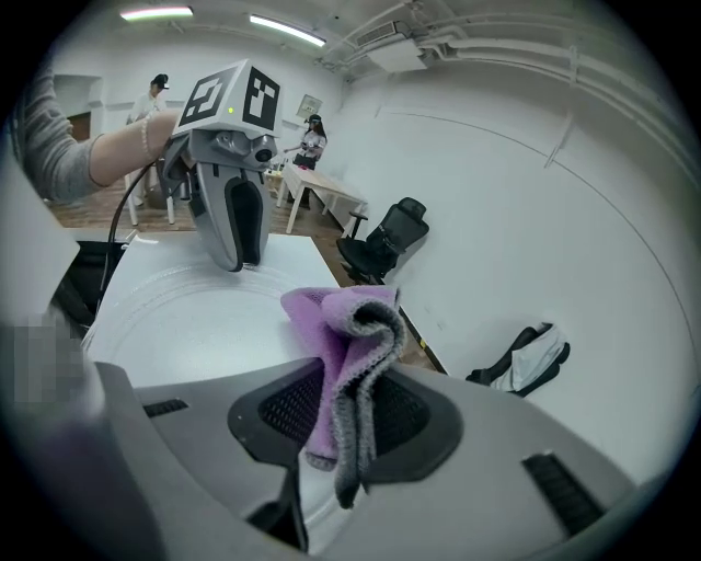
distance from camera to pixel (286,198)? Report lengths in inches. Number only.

118.1

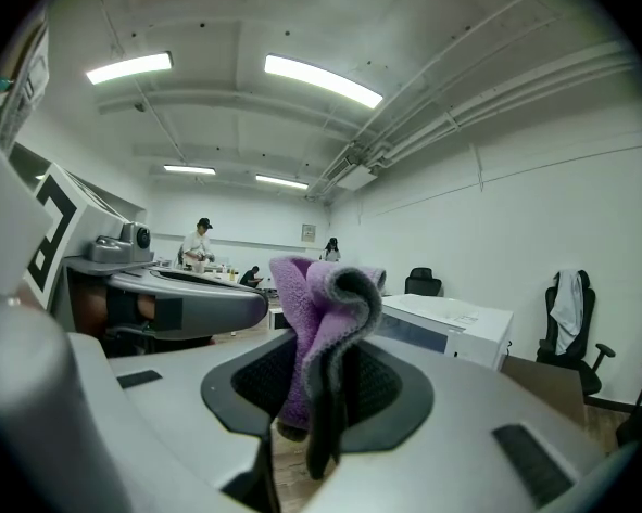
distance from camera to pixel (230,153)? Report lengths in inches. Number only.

124.2

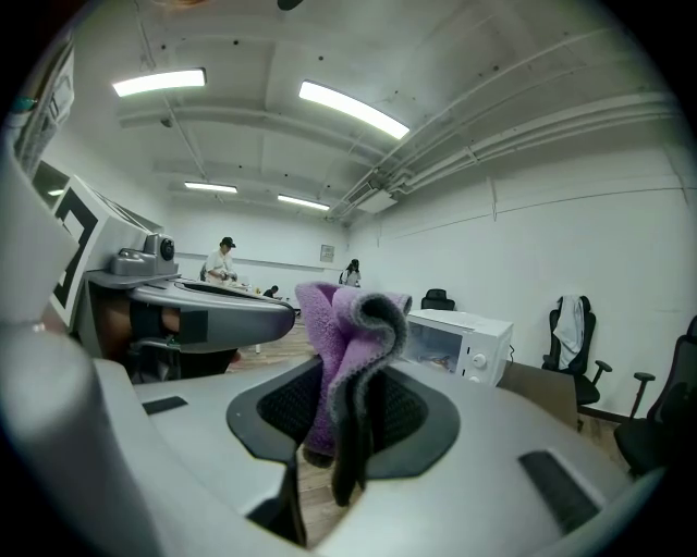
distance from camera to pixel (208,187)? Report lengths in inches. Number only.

100.5

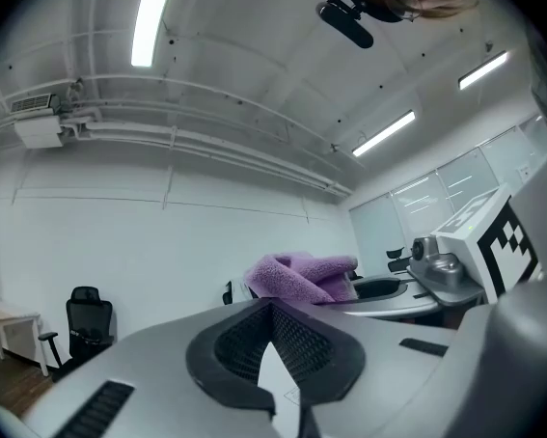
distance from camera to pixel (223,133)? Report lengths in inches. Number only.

89.4

